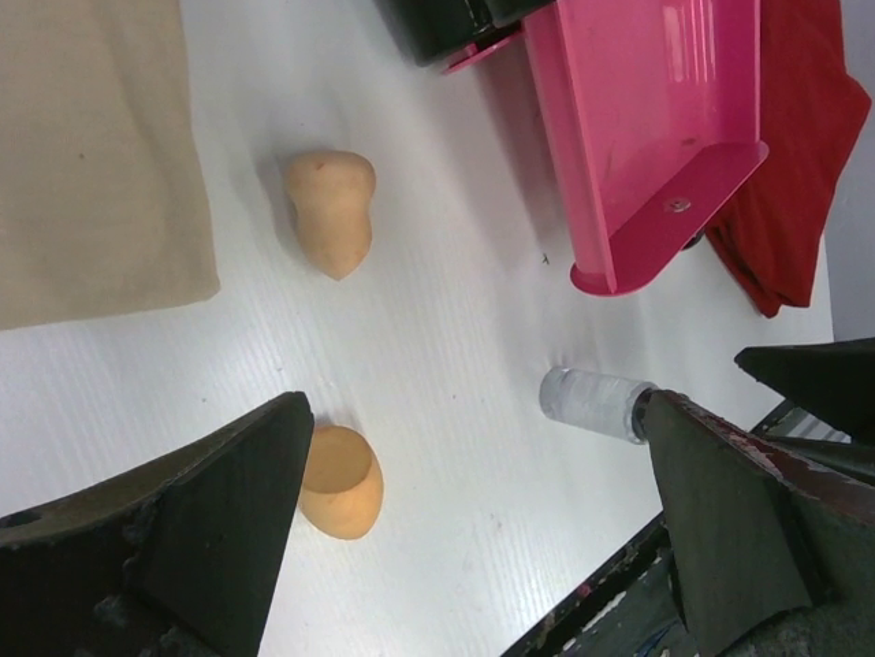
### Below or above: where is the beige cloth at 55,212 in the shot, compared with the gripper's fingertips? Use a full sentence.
In the shot, the beige cloth at 55,212 is above the gripper's fingertips.

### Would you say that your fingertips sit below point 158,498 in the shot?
No.

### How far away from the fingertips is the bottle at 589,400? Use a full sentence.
The gap from the gripper tips to the bottle at 589,400 is around 20.3 centimeters.

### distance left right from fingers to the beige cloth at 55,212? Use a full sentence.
Compared with the fingertips, the beige cloth at 55,212 sits off to the side by 14.5 centimeters to the left.

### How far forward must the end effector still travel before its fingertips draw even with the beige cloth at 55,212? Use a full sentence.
Measured along the approach axis, the fingertips are short of the beige cloth at 55,212 by 7.9 centimeters.

